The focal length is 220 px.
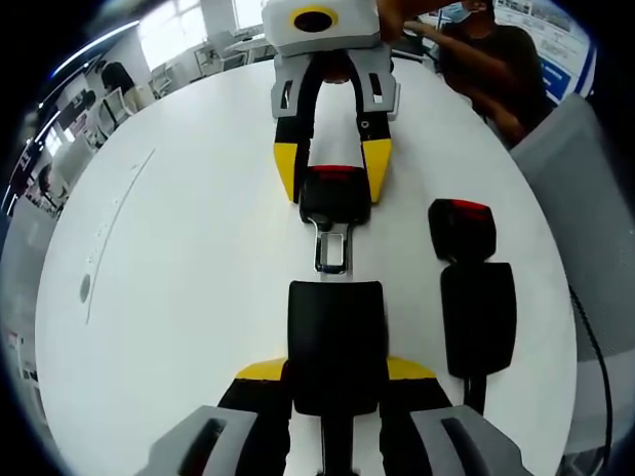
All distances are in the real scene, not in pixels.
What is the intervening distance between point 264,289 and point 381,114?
15.0 centimetres

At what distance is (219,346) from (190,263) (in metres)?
0.07

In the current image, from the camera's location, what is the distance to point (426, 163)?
19.4 cm

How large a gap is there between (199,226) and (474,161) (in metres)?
0.30

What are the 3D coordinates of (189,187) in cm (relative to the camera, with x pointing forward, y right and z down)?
(20.9, -14.3, -5.9)

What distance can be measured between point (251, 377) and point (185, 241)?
14.4 centimetres

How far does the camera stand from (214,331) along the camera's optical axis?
132 millimetres

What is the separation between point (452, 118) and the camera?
246 millimetres

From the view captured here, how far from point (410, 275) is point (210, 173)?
0.22 meters

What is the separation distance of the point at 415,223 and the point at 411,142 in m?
0.11

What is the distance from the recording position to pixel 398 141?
214 mm

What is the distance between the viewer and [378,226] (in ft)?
0.53

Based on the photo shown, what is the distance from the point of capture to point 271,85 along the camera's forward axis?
33.5 cm

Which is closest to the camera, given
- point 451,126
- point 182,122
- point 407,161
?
point 407,161

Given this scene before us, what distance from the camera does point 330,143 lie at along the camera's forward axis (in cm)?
21.7

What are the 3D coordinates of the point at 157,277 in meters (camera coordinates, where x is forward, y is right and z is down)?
(0.158, -0.148, 0.032)

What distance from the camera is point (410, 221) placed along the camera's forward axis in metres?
0.16

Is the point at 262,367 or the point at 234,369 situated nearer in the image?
the point at 262,367

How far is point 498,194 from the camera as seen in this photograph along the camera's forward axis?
0.561ft

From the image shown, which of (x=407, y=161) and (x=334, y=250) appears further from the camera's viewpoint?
(x=407, y=161)

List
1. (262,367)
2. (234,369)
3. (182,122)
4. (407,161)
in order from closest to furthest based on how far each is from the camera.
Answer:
1. (262,367)
2. (234,369)
3. (407,161)
4. (182,122)

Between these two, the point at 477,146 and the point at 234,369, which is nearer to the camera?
the point at 234,369

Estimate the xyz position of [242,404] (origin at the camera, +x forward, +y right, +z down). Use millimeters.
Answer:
(59, -29, 60)
